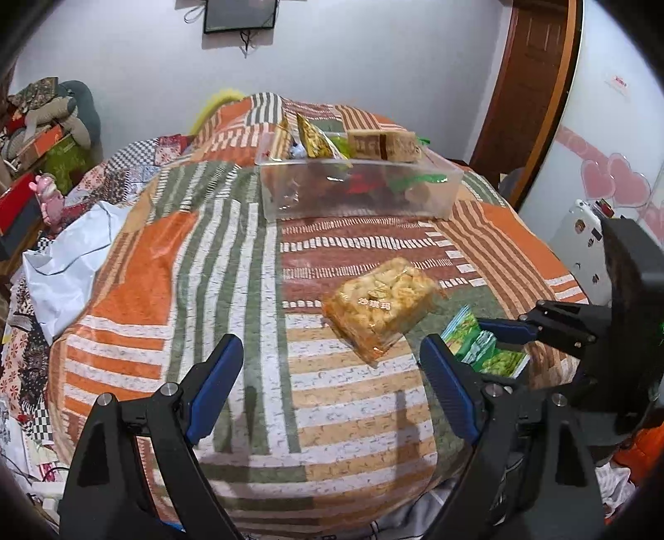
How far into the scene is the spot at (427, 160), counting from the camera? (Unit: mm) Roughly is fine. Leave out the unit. 309
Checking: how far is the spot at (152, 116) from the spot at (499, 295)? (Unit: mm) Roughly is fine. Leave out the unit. 1751
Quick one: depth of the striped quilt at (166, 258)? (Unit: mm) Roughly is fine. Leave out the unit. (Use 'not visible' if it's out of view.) 218
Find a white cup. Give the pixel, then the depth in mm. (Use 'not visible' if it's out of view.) not visible
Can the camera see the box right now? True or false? True.
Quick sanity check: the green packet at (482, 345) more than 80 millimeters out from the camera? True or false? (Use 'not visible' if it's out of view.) True.
